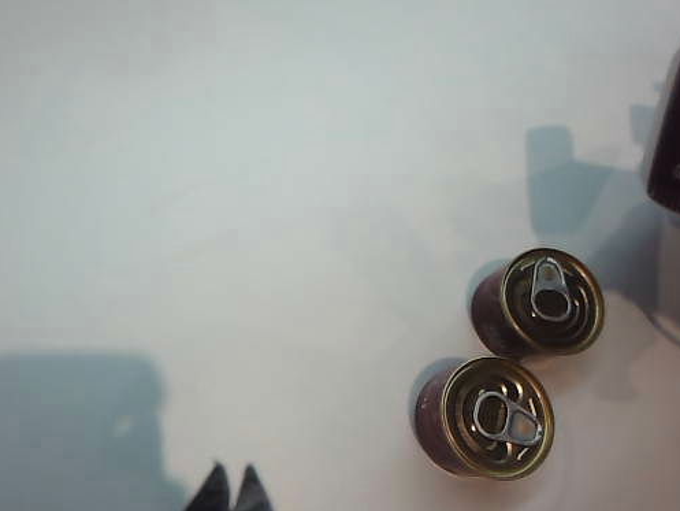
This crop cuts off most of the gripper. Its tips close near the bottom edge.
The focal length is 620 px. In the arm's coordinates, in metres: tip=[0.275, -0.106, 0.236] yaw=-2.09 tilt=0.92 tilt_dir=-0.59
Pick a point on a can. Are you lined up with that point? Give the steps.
Can: pixel (483, 421)
Where the gripper would land, going straight down: (220, 504)
Error right in the picture: about 0.115 m
Error up in the picture: about 0.037 m
Picture right, in the arm's axes = (cos(yaw), sin(yaw)) = (cos(-2.09), sin(-2.09)) = (-0.496, -0.868)
Picture up, in the arm's axes = (-sin(yaw), cos(yaw)) = (0.868, -0.496)
Move = error right * picture right + error up * picture up = 0.115 * (-0.496, -0.868) + 0.037 * (0.868, -0.496) = (-0.025, -0.118) m
Target = tip + move = (0.275, -0.106) + (-0.025, -0.118) = (0.250, -0.224) m
Distance to move = sqrt((-0.025)^2 + (-0.118)^2) = 0.121 m
Lined up (within 0.02 m)? 0.121 >= 0.02, so no
